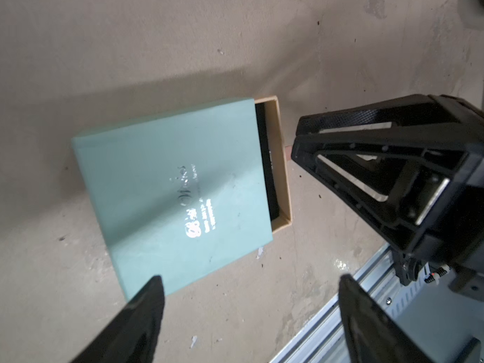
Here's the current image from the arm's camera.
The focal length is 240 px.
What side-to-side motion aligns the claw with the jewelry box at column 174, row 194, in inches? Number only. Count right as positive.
-1.6

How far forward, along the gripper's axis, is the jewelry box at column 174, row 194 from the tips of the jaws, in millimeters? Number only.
37

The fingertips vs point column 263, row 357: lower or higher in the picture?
higher

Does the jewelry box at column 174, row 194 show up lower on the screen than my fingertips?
no

